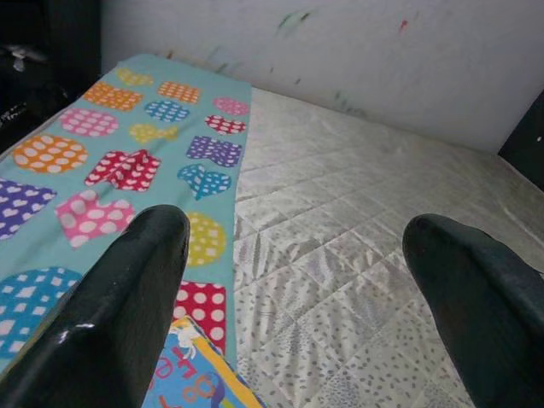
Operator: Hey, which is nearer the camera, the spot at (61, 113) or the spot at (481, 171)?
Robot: The spot at (61, 113).
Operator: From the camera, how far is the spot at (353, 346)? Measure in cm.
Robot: Roughly 53.4 centimetres.
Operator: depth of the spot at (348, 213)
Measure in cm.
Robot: Roughly 84.0 centimetres.
